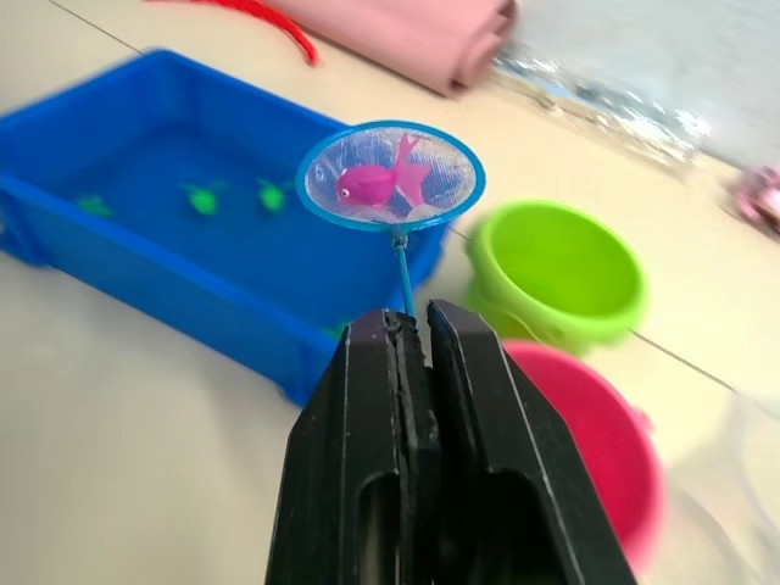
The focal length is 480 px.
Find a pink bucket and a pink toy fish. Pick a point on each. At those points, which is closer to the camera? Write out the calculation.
Pink bucket: pixel (607, 429), depth ≈ 23.5 cm
Pink toy fish: pixel (367, 185), depth ≈ 20.2 cm
Depths: 20.2 < 23.5
Closer: pink toy fish
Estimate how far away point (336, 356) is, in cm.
7.4
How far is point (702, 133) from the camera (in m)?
0.598
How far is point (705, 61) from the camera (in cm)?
56.7
